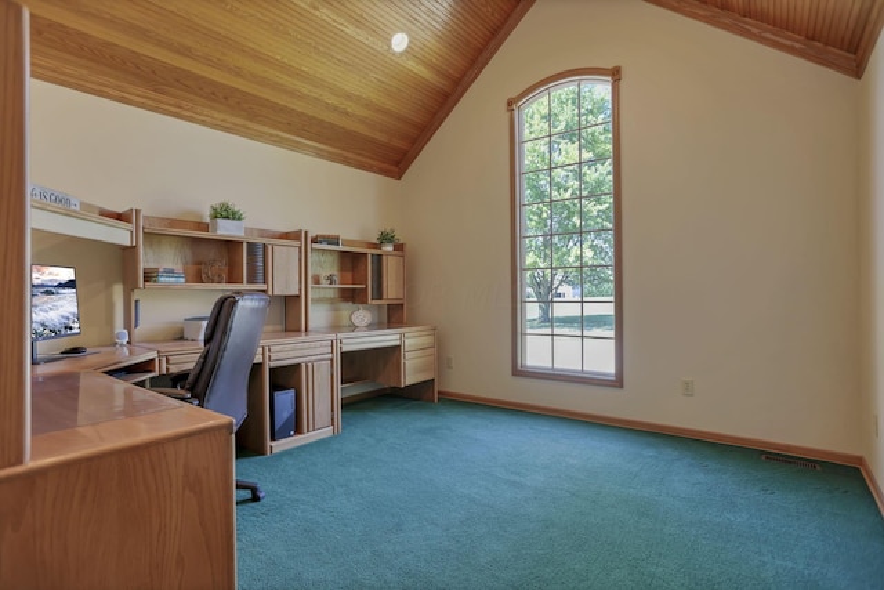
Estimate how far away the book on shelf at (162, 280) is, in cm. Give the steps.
Edges: (144, 279), (185, 280)
True size ≈ 28.2 cm
Apparent size = √((185 - 144)² + (280 - 279)²) = 41 px
Focal length ≈ 470 px
Distance from the camera = focal length × true size / apparent size = 470 × 28.2 / 41 = 323.3 cm
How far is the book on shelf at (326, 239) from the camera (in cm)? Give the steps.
Edges: (311, 237), (341, 241)
True size ≈ 27.7 cm
Apparent size = √((341 - 311)² + (241 - 237)²) = 30 px
Distance from the camera = focal length × true size / apparent size = 470 × 27.7 / 30 = 434.0 cm
